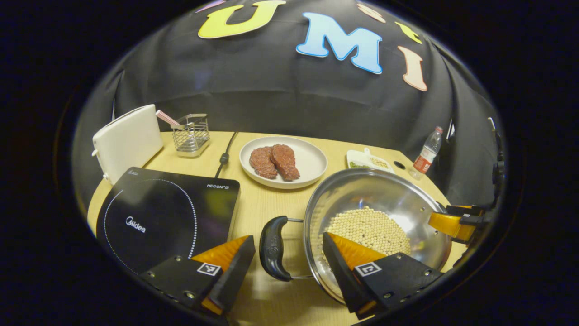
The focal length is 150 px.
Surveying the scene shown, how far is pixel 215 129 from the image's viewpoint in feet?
1.669

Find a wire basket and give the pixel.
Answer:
(192,134)

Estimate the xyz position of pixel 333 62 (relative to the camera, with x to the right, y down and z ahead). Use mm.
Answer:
(162, -432, 383)

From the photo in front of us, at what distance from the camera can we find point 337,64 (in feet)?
1.269

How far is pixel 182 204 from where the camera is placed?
15.3cm

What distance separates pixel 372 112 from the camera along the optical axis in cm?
50.5

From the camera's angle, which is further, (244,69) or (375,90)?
(375,90)

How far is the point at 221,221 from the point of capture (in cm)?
15.1

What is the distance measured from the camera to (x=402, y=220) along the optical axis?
0.678 feet

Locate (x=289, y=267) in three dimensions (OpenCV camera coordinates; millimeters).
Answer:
(0, 158, 154)

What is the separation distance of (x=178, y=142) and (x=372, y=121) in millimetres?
736

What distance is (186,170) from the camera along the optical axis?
30.1 centimetres

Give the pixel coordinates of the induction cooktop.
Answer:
(167, 217)

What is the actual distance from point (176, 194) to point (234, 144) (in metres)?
0.307

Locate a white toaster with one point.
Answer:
[127,141]

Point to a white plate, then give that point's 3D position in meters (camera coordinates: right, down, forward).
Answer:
(312,158), at (0.062, -0.023, 0.388)

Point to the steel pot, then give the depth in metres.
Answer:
(384, 213), 0.228 metres

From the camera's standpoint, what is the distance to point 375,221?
212mm

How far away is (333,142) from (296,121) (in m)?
0.169

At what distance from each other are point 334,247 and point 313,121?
0.510 meters

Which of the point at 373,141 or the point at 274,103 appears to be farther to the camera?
the point at 373,141

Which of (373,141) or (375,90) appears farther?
(373,141)
